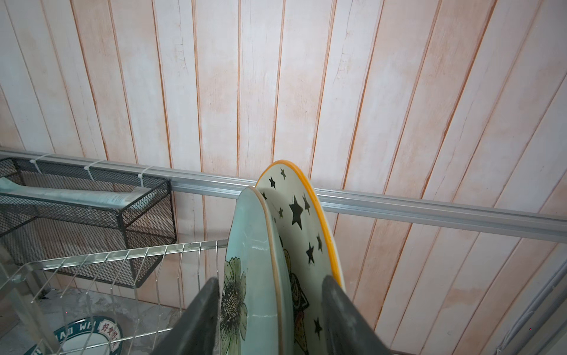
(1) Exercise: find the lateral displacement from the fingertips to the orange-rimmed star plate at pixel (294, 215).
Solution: right 17 mm
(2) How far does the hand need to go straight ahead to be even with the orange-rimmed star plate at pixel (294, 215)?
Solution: about 67 mm
